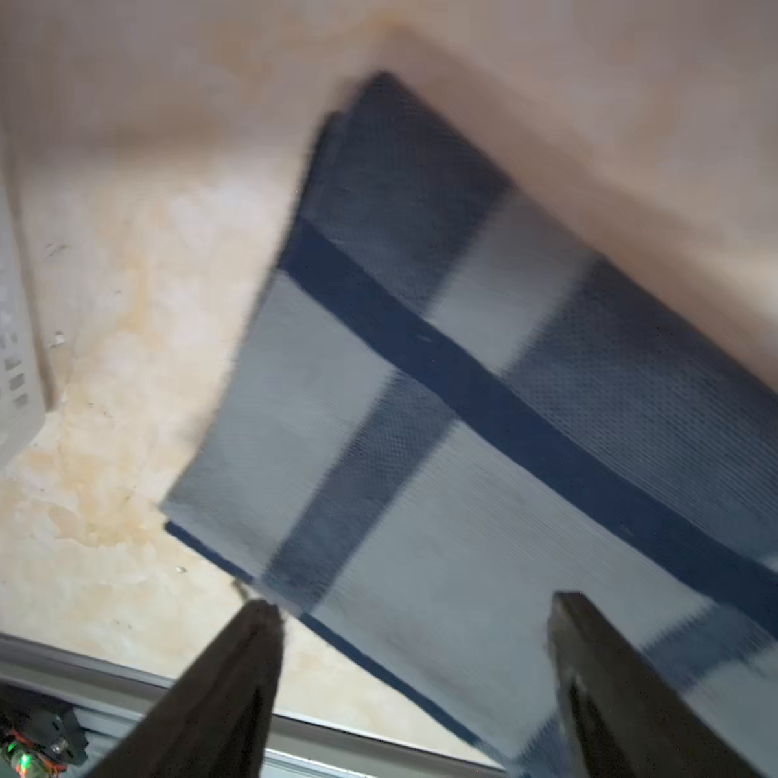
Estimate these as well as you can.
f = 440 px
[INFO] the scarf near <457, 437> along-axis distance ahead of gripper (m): 0.082
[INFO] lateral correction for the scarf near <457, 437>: right
